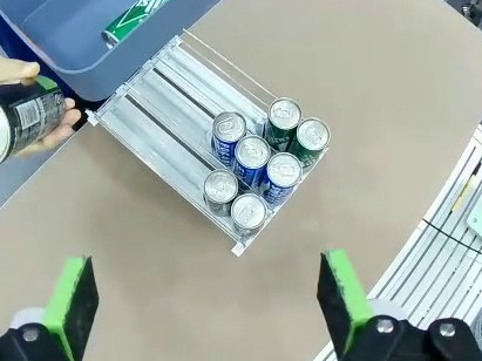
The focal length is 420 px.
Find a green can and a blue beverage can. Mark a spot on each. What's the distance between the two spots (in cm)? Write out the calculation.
Green can: pixel (309, 144), depth ≈ 61.1 cm
Blue beverage can: pixel (251, 150), depth ≈ 61.0 cm
Difference across the image ≈ 8.6 cm
Depth difference = 61.1 - 61.0 = 0.1 cm
Straight-line distance = √(difference across the image² + depth difference²) = √(8.6² + 0.1²) = 8.6 cm
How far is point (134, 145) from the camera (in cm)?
76.6
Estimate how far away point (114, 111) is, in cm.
79.1
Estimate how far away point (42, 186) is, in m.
0.75
